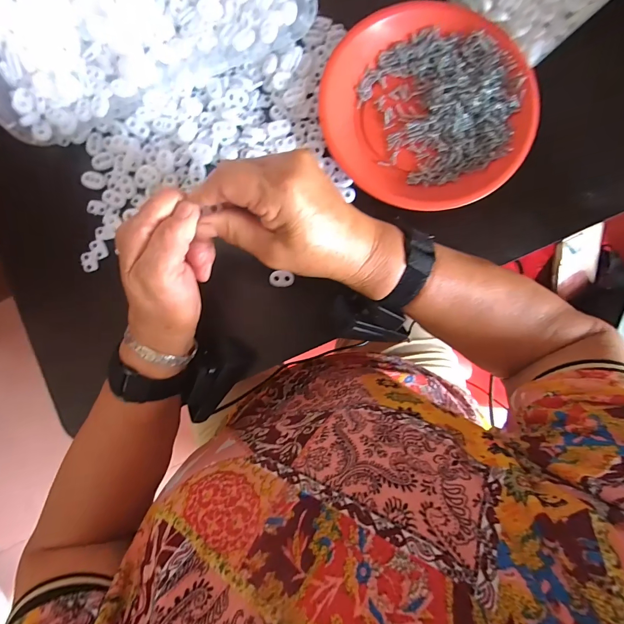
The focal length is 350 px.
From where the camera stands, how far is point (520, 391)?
0.270 m

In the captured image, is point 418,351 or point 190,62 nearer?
point 190,62

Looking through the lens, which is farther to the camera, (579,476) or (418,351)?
(418,351)

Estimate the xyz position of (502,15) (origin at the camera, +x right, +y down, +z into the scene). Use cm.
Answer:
(17.8, -27.9, 32.6)

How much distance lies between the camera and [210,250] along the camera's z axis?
0.871 feet

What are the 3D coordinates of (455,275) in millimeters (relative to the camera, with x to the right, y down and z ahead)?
(108, -28, 267)

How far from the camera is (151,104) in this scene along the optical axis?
321 millimetres

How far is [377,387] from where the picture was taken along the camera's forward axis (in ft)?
0.995

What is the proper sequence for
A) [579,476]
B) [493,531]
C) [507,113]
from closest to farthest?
1. [493,531]
2. [579,476]
3. [507,113]

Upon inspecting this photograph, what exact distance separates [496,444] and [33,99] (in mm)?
464

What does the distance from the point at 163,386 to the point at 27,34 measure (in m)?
0.339

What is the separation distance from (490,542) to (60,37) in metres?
0.499

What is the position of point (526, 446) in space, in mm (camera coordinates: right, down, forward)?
(140, 88, 237)

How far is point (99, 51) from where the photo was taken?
1.000 feet

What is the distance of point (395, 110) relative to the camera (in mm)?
339

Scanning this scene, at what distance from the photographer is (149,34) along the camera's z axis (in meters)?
0.316

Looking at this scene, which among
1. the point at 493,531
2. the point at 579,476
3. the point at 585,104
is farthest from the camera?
the point at 585,104

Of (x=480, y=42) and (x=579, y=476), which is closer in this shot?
(x=579, y=476)

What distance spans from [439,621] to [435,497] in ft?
0.182

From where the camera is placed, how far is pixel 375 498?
0.682 ft

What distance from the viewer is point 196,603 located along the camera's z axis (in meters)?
0.183

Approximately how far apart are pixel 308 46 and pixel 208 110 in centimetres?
11.9
